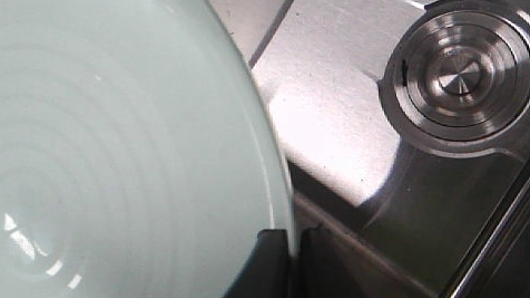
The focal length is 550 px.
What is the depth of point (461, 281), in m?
0.39
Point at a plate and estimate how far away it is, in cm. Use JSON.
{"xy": [115, 178], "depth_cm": 14.3}
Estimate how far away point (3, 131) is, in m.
0.15
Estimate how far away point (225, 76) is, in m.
0.13
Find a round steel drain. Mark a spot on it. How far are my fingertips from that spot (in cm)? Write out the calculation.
Where the fingertips would meet: at (296, 268), depth ~ 12.0 cm
Round steel drain: at (464, 68), depth ~ 45.1 cm
Ahead = object depth - fingertip depth = 45.1 - 12.0 = 33.1 cm
Right of the fingertips ~ 13.8 cm
Down from the fingertips ~ -8.2 cm
Distance = sqrt(ahead**2 + right**2 + down**2) = sqrt(33.1**2 + 13.8**2 + (-8.2)**2) = 36.8 cm
